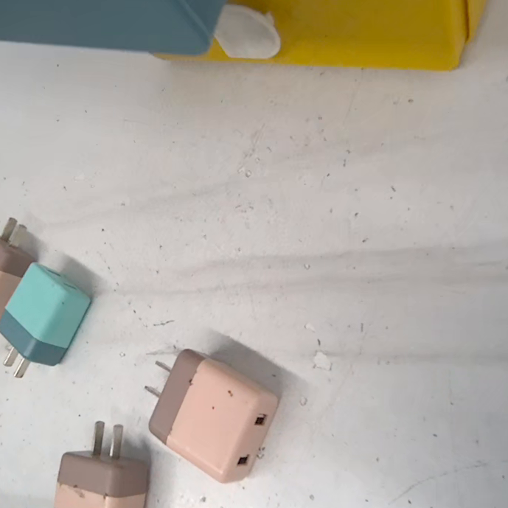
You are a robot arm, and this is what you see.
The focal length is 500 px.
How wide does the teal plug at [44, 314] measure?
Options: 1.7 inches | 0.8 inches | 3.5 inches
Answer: 1.7 inches
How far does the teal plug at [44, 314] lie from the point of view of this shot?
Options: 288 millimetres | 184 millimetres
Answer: 288 millimetres
